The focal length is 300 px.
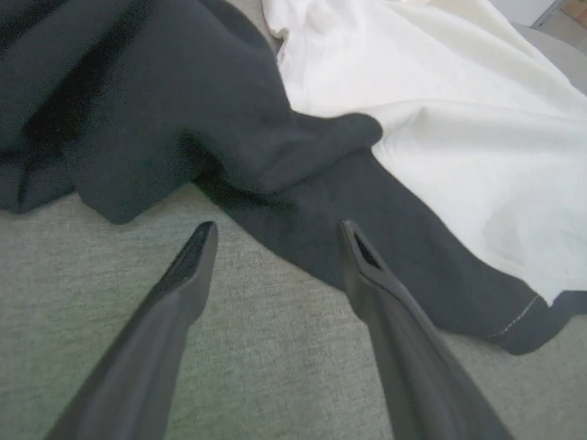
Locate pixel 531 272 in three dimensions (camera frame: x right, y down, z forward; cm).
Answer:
(13.8, 3.1, 18.6)

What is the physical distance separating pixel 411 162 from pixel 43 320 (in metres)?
0.200

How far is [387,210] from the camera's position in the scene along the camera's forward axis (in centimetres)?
16.6

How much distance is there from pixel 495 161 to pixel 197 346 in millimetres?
225

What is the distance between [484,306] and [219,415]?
13.8 centimetres

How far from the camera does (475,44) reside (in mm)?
280

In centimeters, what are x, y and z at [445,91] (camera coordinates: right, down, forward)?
(12.0, -10.2, 24.4)

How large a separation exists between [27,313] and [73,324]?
1.5 cm

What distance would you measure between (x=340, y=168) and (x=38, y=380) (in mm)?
153

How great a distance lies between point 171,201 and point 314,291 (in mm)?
74

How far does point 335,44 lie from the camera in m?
0.217

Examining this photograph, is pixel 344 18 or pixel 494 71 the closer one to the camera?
pixel 344 18

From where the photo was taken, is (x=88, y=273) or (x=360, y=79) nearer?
(x=88, y=273)

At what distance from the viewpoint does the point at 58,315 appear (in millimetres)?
95

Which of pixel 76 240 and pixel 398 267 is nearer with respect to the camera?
pixel 76 240

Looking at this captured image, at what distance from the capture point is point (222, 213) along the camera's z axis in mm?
134

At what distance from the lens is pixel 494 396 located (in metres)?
0.153

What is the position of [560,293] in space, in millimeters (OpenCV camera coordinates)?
(158, 43, 188)

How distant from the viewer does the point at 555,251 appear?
203 millimetres

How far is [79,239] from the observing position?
106 mm

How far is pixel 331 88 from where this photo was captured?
19.7 cm

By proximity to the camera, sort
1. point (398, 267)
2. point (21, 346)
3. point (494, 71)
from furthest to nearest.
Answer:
point (494, 71) > point (398, 267) > point (21, 346)

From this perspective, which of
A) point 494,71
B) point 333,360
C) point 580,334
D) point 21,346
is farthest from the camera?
point 494,71
